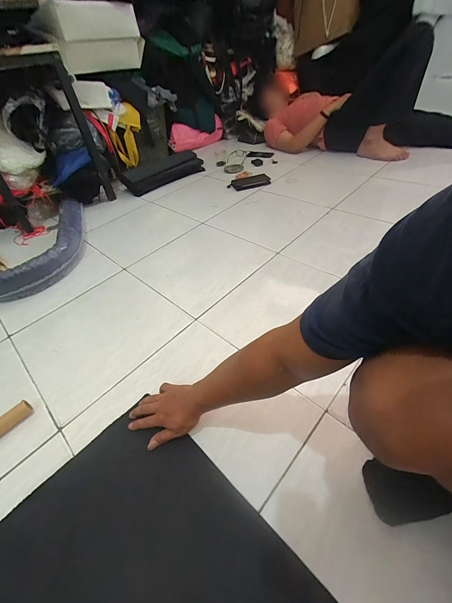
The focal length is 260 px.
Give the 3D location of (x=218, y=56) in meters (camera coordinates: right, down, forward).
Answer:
(-0.043, -1.397, 1.482)

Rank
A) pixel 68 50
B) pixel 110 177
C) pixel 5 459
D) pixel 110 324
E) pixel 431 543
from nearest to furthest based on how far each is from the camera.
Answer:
pixel 431 543 → pixel 5 459 → pixel 110 324 → pixel 68 50 → pixel 110 177

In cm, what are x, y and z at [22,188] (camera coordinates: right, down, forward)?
(-87.9, -48.9, 112.3)

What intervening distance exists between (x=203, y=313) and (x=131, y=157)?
1173 millimetres

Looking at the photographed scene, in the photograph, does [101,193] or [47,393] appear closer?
[47,393]

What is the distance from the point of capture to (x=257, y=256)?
94.1 cm

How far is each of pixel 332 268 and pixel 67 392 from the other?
818 millimetres

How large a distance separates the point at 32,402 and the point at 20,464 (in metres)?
0.136

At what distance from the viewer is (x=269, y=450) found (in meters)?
0.489

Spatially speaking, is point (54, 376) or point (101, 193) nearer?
point (54, 376)

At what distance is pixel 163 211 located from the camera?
1245 millimetres

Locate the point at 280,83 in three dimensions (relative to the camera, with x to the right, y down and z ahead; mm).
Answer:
(429, -1711, 2041)

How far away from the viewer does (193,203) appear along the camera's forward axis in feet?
4.189

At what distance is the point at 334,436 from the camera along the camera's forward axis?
1.621 ft

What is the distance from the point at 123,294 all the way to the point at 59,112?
89.6 centimetres

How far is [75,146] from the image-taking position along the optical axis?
3.874 ft

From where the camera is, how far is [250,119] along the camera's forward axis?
68.71 inches

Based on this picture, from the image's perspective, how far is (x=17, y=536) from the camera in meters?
0.427

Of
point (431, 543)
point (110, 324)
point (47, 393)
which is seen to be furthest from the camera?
point (110, 324)

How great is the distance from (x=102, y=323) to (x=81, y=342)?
8.1cm

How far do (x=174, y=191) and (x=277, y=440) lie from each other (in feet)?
4.253

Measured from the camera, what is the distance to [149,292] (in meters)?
0.837

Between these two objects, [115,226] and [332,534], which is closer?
[332,534]
